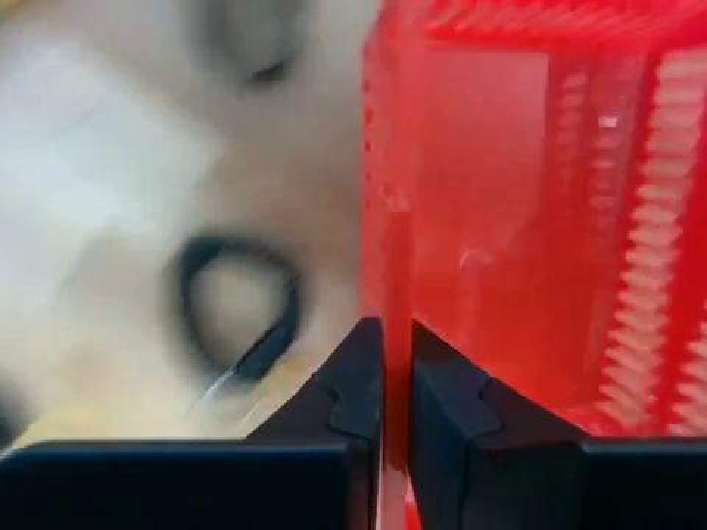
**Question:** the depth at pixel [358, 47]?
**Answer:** about 148 millimetres

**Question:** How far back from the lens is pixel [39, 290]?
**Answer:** about 176 millimetres

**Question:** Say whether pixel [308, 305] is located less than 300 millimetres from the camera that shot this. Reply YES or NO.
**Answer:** YES

